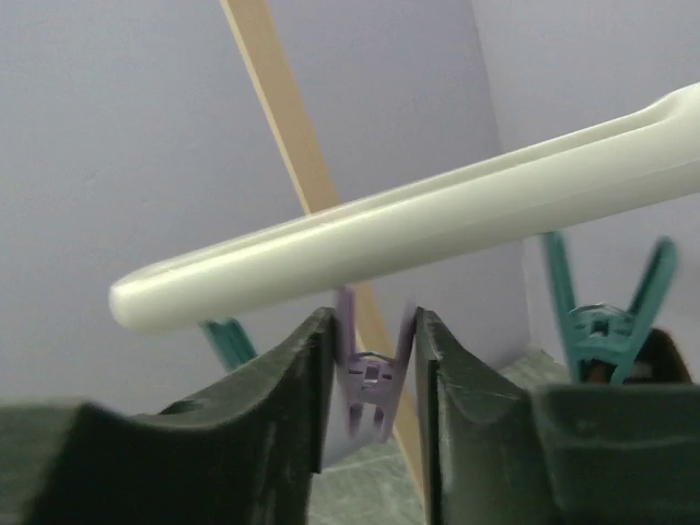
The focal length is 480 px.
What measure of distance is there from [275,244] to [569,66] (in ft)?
1.45

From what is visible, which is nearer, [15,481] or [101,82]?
[15,481]

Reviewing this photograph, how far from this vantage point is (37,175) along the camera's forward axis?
0.48m

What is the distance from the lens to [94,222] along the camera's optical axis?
0.51m

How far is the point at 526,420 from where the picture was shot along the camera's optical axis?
32mm

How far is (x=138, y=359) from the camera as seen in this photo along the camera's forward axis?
563mm

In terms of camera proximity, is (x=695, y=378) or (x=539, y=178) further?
(x=695, y=378)

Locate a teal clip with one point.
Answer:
(603, 323)

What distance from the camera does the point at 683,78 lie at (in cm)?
34.8

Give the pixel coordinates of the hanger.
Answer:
(470, 235)

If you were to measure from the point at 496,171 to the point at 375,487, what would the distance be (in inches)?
23.02

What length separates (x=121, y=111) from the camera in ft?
1.60

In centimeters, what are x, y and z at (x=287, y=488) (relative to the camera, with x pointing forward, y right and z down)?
(7.8, -1.0, 3.7)

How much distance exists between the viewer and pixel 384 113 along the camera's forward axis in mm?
554

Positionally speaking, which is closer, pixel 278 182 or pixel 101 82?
pixel 101 82

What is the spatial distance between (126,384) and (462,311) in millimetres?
438

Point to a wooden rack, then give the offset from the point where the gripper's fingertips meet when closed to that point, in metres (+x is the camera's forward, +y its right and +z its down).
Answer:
(283, 120), offset (0.174, -0.053, -0.113)

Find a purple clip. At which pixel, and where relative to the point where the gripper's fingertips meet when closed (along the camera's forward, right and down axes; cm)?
[371,377], offset (-1.0, -0.2, 1.6)

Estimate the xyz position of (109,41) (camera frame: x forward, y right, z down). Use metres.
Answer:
(0.469, -0.226, -0.210)

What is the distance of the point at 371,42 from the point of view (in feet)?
1.72

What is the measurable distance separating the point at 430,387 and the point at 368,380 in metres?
0.05
